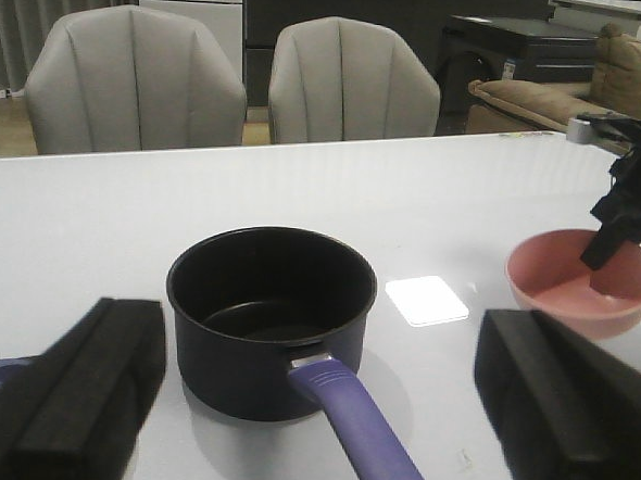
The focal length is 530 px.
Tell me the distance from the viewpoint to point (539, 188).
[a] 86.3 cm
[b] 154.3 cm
a
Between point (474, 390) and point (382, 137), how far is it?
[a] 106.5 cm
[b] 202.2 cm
a
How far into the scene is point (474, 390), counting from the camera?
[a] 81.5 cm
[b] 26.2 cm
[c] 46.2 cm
c
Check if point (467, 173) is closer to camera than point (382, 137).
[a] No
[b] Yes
b
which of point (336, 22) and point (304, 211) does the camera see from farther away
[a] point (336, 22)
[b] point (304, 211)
a
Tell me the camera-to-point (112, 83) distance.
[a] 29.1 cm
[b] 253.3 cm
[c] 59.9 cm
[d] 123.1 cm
d
